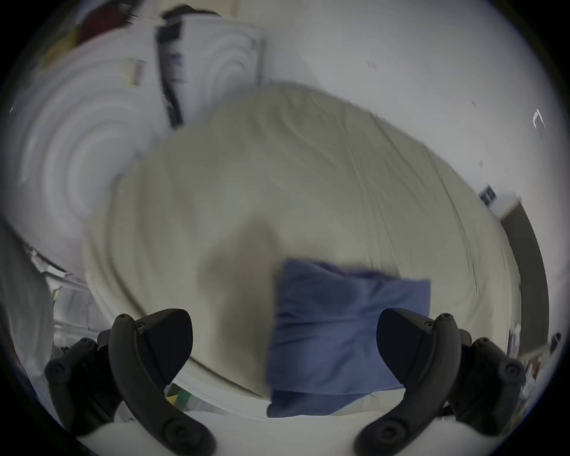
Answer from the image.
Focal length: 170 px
* **pixel 365,120 camera range:** 46.6 centimetres.
* **pixel 416,215 camera range:** 30.0 centimetres.
* **pixel 320,171 camera range:** 26.9 centimetres.
* **lens-to-pixel 332,229 distance:** 23.4 centimetres.
* **pixel 365,120 to pixel 416,215 dist:** 38.5 centimetres.
* **true distance pixel 332,229 to pixel 270,147:** 17.3 centimetres.
* **which farther pixel 364,215 vs pixel 320,85:** Pixel 320,85.
